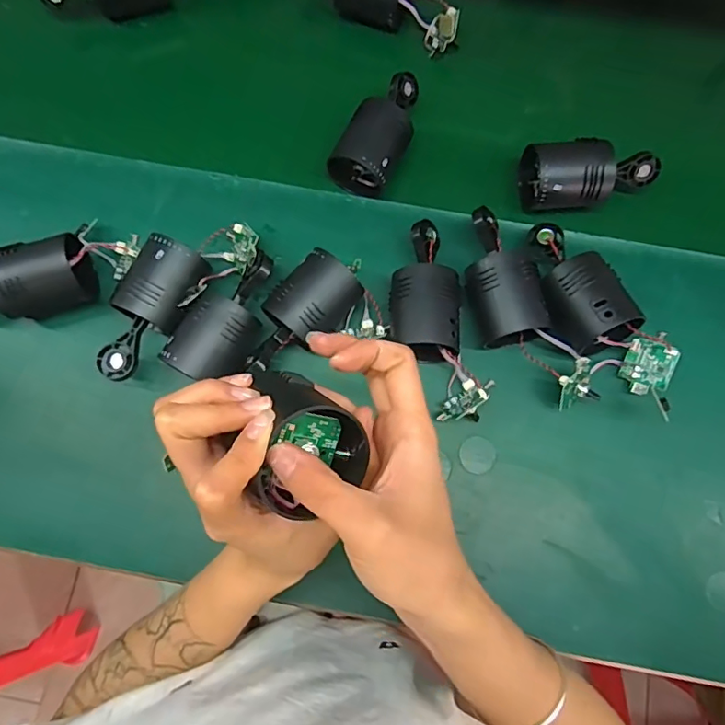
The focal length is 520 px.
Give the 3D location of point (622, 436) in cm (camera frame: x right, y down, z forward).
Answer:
(21.6, 6.2, 43.6)

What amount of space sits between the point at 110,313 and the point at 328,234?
0.672 feet

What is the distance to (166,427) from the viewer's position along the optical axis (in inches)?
8.78

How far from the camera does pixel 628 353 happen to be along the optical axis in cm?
43.6

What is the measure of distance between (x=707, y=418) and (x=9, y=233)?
61.9 cm

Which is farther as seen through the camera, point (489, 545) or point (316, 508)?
point (489, 545)

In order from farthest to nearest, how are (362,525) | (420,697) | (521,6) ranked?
(521,6) > (420,697) > (362,525)

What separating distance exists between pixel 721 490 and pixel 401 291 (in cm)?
30.7

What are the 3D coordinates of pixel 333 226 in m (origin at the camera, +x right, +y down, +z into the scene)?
(-0.026, -0.122, 0.472)

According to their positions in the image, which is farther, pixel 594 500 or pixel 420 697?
pixel 594 500

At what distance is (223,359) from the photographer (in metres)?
0.405

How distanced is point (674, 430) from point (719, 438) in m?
0.037

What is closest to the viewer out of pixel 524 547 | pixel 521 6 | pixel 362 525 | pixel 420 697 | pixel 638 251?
pixel 362 525

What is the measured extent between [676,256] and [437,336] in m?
0.252

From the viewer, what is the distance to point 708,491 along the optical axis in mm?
426

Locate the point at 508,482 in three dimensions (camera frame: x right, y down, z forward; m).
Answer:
(0.118, 0.097, 0.422)

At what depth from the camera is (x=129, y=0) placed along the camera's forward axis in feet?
1.679

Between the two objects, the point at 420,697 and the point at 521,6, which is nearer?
the point at 420,697

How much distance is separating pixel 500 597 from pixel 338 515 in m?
0.246

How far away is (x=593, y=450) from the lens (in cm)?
43.4

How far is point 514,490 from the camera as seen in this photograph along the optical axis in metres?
0.421

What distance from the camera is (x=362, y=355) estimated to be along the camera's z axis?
25.1cm

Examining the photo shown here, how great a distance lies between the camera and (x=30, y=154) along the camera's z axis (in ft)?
1.575
